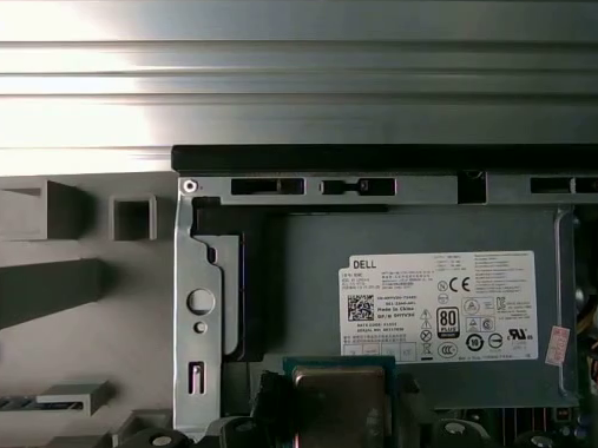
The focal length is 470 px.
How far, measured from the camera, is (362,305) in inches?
7.12

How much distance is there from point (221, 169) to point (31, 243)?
0.760 ft

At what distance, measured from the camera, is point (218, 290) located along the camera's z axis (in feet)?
0.55

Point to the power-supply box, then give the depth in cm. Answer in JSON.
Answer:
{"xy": [319, 245], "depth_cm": 18.1}

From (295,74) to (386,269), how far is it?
208 mm

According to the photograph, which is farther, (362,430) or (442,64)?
(442,64)

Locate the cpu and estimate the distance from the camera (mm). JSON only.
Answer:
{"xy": [337, 413], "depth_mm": 152}

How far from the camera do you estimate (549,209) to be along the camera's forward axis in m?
0.18

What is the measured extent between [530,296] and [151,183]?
10.08 inches

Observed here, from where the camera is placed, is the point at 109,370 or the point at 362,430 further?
the point at 109,370

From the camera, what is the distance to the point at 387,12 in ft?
1.12

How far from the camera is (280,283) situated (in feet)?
0.59

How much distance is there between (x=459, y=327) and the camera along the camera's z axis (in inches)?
7.13

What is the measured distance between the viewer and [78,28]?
34.4 centimetres

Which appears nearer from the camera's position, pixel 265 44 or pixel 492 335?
pixel 492 335

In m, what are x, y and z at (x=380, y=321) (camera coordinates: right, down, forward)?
(0.032, 0.038, 0.181)

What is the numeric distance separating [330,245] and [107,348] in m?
0.23

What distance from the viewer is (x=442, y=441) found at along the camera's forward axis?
0.10m

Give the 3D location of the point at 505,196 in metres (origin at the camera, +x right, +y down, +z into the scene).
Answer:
(0.077, -0.010, 0.173)
